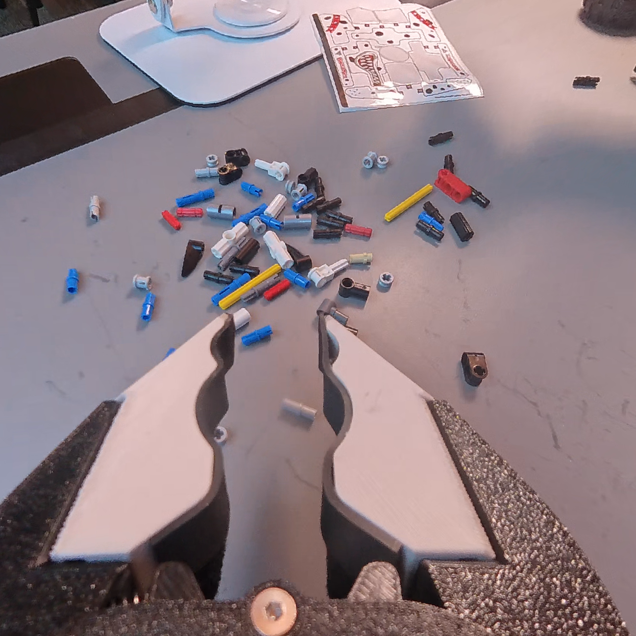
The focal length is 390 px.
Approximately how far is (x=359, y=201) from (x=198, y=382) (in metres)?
0.186

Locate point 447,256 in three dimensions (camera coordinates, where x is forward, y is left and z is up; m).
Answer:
(0.231, -0.070, 0.032)

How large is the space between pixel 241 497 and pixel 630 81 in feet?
1.305

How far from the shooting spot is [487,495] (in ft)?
0.238

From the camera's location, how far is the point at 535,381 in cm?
19.1

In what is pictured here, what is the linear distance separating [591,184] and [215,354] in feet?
0.874

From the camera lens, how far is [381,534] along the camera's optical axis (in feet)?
0.210

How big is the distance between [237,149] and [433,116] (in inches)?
5.48

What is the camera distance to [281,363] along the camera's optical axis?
0.188 meters

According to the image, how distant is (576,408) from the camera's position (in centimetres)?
18.4

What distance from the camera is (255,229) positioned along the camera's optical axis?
229 millimetres

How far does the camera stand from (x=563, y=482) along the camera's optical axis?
165 mm

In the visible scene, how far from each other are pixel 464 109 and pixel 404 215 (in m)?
0.117

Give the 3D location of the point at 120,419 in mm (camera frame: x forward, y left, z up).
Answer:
(84, 45, -23)

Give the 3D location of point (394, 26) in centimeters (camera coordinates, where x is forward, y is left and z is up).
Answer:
(36.1, -6.0, 23.5)

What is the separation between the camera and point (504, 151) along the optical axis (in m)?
0.283

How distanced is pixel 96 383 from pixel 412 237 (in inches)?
7.31

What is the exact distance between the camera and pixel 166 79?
1.026 ft
